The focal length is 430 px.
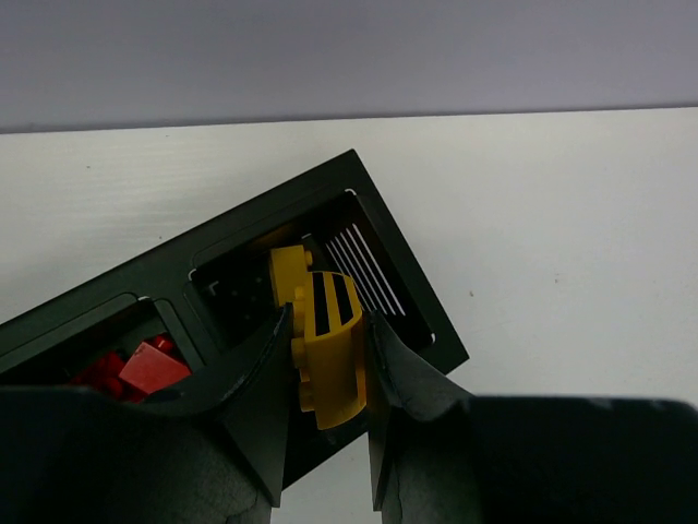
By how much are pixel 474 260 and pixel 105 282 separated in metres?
0.264

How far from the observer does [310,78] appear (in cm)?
26.3

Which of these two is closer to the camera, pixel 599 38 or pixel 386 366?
pixel 386 366

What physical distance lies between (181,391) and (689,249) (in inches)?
18.67

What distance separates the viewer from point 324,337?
0.123 meters

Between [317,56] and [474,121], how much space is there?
16.6 centimetres

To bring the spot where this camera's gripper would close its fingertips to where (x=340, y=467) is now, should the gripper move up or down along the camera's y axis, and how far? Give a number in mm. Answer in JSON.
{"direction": "down", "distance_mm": 124}

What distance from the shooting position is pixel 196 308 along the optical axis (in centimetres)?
16.4

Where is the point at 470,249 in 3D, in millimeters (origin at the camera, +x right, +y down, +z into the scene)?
(98, -12, 339)

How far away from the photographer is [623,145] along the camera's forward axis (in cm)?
38.8

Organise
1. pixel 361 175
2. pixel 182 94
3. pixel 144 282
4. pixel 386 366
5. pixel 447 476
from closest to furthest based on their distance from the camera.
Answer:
1. pixel 447 476
2. pixel 386 366
3. pixel 144 282
4. pixel 361 175
5. pixel 182 94

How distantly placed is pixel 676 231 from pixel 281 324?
16.76 inches

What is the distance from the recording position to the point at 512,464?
0.099 ft

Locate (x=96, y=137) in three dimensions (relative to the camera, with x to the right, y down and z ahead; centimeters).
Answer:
(-16.7, -8.5, 28.1)

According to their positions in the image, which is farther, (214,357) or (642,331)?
(642,331)

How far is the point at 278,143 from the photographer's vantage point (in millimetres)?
310

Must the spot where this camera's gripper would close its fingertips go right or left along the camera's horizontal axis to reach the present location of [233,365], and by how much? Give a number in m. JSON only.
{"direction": "left", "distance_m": 0.019}

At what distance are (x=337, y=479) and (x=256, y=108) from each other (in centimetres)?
26.3

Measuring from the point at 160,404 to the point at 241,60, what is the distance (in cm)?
21.4

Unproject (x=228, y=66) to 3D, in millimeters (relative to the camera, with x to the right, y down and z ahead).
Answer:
(-67, -111, 237)

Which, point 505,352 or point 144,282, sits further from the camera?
point 505,352

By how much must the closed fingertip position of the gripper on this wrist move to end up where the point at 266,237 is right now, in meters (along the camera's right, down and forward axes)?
(-0.028, -0.029, 0.032)

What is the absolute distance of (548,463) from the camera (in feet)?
0.099

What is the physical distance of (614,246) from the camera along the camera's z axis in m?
0.374

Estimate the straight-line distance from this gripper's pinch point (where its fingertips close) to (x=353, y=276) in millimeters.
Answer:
94

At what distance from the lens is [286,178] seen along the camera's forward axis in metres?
0.309

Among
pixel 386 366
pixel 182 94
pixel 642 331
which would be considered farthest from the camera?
pixel 642 331
